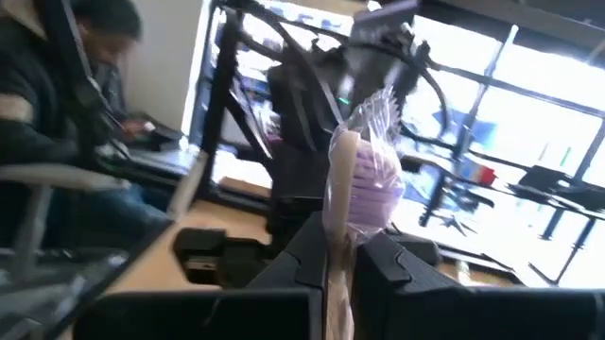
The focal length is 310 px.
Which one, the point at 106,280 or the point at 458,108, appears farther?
the point at 458,108

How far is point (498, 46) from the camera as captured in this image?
3.096 metres

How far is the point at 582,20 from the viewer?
2886mm

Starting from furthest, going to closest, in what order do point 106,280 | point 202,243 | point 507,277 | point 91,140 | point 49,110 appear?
point 49,110 > point 507,277 > point 91,140 > point 106,280 > point 202,243

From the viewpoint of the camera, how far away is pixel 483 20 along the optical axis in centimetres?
297.2

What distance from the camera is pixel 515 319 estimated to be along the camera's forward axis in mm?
35

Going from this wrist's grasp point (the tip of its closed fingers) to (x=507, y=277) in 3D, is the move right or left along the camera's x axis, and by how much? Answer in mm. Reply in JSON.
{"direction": "right", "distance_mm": 441}

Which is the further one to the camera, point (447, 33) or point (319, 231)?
point (447, 33)

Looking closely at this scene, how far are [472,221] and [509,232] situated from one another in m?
0.626

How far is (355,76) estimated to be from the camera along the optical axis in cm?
39.5

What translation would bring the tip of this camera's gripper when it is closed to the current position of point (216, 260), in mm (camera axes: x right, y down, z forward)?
(-77, 47, 110)

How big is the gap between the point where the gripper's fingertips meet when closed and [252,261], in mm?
129

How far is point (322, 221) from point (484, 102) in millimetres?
3785

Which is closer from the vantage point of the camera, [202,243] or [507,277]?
[202,243]

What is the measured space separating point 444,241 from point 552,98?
347.6 cm

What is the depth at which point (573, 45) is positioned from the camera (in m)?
2.991

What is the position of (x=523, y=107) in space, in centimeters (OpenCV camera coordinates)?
(232.7, -67.3, 327.1)

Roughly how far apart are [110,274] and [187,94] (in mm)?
3195

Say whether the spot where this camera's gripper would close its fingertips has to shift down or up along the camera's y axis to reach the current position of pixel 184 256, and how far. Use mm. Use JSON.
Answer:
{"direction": "down", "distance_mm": 44}

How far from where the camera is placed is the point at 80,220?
950 millimetres

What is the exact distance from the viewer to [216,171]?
66.2cm

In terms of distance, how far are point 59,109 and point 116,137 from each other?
0.439 m

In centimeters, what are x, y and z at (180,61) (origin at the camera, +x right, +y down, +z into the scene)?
(-132.8, -111.6, 314.7)

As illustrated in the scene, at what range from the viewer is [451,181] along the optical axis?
101.35 inches

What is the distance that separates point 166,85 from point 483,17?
326.3 centimetres

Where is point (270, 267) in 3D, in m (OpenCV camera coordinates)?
(-0.008, 0.021, 0.066)

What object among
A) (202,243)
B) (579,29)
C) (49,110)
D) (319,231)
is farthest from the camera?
(579,29)
